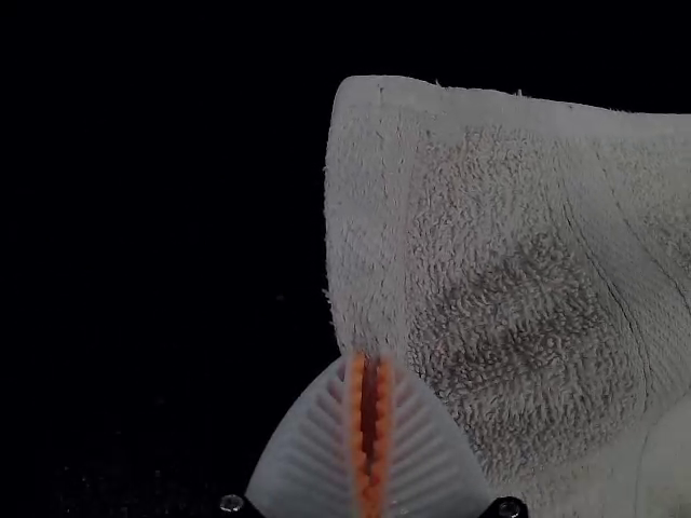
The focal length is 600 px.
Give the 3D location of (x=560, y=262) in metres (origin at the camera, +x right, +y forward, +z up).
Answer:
(0.053, 0.165, 0.002)

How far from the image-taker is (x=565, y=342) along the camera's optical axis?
159 millimetres

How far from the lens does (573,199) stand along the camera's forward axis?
0.561 feet

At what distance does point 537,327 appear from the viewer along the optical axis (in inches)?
6.29

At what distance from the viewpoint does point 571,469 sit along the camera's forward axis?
0.15 meters

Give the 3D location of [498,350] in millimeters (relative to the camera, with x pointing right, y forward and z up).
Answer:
(33, 157, -22)

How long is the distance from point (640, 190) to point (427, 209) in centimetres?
7.4

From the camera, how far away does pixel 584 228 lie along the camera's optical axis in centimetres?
16.9

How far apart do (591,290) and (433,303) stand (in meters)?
0.05

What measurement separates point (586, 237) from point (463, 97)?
2.22 inches

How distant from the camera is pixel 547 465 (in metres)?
0.15

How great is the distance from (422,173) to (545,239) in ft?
0.13

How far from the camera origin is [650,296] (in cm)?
16.7

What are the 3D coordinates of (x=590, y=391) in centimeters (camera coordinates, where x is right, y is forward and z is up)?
(6.0, 15.6, -3.4)

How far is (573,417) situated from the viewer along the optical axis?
15.3 cm

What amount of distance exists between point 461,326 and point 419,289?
15 millimetres

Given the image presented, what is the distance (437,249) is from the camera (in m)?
0.16
